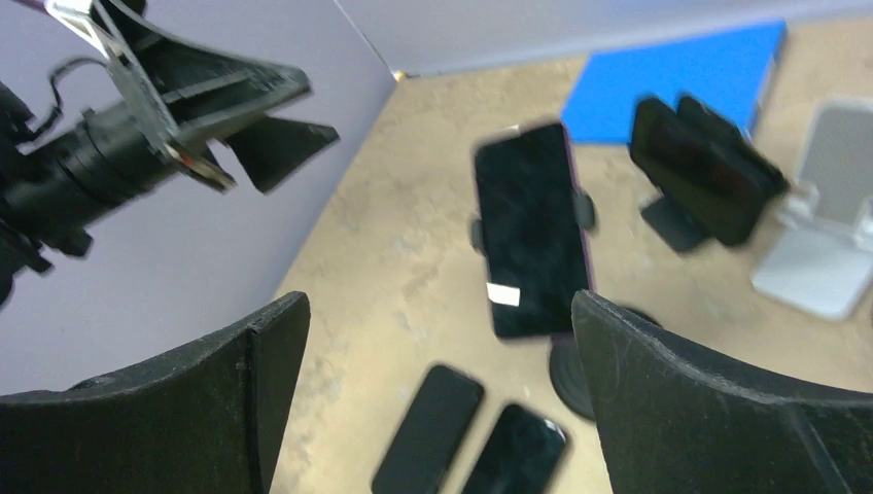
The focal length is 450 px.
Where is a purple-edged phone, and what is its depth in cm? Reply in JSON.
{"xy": [534, 247], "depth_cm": 29.5}
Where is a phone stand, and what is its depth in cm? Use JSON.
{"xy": [813, 275], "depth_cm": 35.4}
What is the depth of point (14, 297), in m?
0.52
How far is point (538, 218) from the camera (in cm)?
29.6
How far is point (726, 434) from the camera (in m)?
0.07
